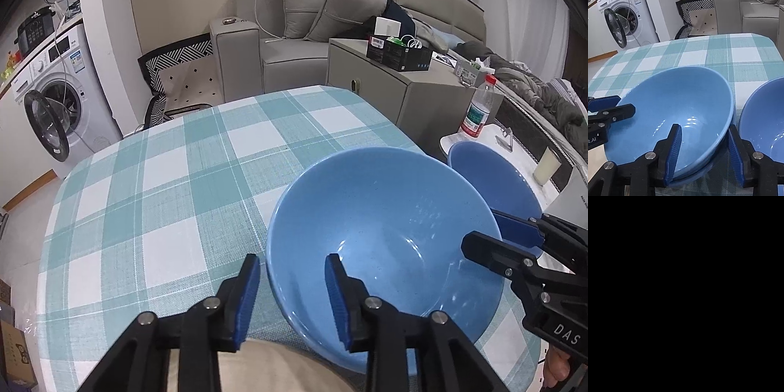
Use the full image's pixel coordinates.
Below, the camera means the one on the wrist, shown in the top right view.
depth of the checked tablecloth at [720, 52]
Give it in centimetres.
The camera is 38.8 cm from the checked tablecloth at [720, 52].
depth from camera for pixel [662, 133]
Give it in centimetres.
Estimated at 21.6 cm.
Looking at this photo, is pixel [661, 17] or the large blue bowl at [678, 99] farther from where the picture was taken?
The farther one is pixel [661, 17].
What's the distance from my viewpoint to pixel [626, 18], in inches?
Approximately 47.9 in.
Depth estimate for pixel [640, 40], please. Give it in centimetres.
141.8 cm.
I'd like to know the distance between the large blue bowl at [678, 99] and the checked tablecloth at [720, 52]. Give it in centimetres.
Looks like 23.6 cm.
